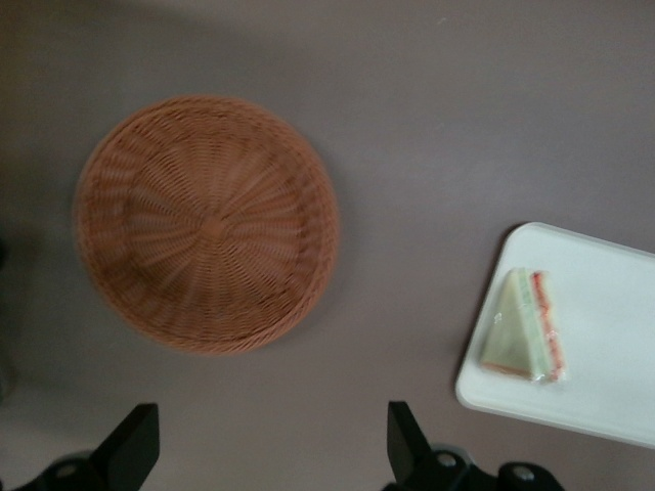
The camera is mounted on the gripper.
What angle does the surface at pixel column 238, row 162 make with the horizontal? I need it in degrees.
4°.
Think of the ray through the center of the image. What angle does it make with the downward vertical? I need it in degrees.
10°.
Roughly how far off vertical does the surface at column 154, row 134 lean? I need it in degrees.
28°.
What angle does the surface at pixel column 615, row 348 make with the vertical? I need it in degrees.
90°.
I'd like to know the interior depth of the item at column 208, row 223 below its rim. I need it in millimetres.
47 mm.
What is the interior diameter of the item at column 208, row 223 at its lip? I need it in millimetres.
274 mm.
